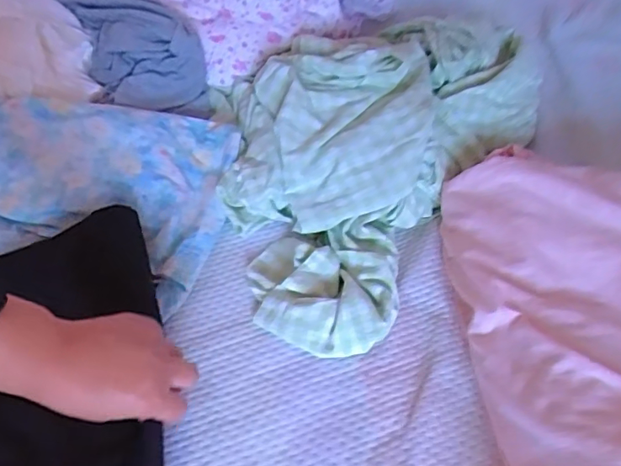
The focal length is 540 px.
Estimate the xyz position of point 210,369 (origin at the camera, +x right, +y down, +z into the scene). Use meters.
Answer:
(-0.104, 0.143, 0.566)

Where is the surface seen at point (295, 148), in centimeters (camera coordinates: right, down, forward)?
(-1.7, -10.0, 64.1)

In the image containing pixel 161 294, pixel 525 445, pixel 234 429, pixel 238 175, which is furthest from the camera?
pixel 238 175

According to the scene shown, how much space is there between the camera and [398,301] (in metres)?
0.598

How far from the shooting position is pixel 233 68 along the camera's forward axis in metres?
0.815

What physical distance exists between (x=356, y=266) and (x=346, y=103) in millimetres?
208

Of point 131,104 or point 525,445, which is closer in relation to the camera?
point 525,445

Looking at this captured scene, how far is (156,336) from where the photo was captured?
1.454ft

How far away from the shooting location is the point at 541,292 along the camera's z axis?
53.8cm

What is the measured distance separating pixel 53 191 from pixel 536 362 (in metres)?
0.551

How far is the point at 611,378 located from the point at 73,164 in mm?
607

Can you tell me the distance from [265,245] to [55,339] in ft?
1.043

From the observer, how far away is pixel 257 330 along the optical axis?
59.3 centimetres

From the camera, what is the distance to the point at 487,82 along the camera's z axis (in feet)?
2.342

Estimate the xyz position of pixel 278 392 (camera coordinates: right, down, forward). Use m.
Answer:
(-0.033, 0.162, 0.552)

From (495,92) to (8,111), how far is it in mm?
619

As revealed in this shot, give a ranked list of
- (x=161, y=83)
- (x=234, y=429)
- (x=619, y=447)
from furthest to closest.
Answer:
1. (x=161, y=83)
2. (x=234, y=429)
3. (x=619, y=447)

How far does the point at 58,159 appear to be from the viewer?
65.2 centimetres

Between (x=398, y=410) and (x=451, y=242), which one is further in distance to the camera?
(x=451, y=242)

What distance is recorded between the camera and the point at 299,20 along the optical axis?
0.829 meters

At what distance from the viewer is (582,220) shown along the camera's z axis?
0.566 m

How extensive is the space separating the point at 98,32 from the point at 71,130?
7.77 inches

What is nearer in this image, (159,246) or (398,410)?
(398,410)
